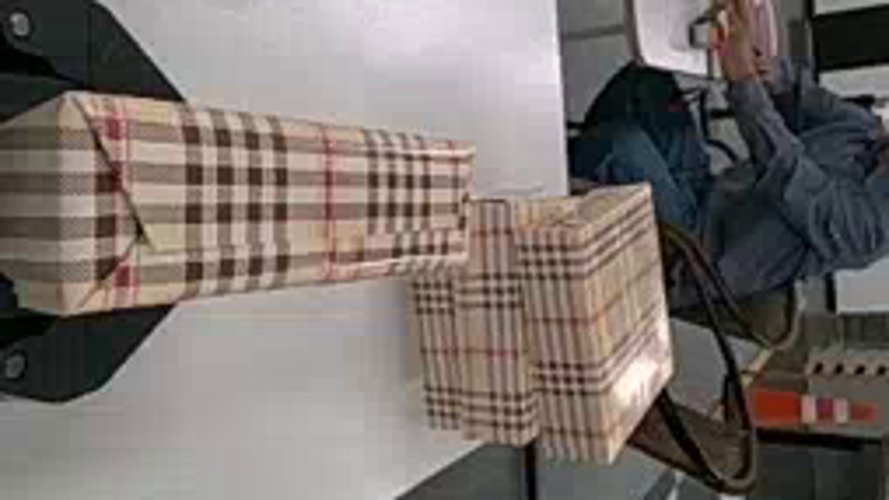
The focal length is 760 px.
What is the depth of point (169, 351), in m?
0.240
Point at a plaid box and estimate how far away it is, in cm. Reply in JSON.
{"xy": [544, 326], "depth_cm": 31.9}
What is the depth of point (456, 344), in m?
0.340
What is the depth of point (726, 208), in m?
1.808
